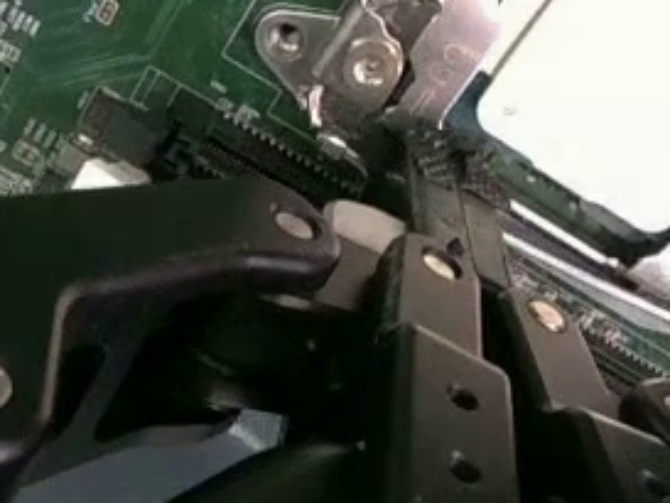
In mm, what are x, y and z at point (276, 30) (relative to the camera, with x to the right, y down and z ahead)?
(-9, -34, 149)

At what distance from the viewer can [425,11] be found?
0.140 meters

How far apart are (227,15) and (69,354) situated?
0.072m

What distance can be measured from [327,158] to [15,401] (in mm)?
93

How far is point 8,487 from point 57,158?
0.322 feet

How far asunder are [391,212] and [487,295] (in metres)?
0.027

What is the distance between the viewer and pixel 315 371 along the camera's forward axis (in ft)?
0.373

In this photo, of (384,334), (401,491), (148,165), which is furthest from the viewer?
(148,165)

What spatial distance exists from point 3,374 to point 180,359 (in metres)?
0.036

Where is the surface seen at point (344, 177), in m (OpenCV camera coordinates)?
(0.002, -0.012, 0.160)

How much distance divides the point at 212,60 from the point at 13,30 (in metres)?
0.031

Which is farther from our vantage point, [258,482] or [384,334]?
[384,334]

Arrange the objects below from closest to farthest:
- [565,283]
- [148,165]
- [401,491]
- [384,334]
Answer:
1. [401,491]
2. [384,334]
3. [148,165]
4. [565,283]

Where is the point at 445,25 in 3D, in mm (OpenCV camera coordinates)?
(16, -33, 140)

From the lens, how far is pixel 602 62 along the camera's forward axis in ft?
0.460

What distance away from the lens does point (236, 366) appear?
0.358ft

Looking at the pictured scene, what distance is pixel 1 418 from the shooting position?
0.227 feet

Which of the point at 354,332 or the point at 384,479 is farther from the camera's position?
the point at 354,332

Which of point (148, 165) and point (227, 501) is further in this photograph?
point (148, 165)

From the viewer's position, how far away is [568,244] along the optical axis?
0.159 metres

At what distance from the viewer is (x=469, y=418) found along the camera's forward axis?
90 mm

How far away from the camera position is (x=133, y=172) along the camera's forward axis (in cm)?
14.5

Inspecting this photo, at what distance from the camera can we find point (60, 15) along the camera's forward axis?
0.149m
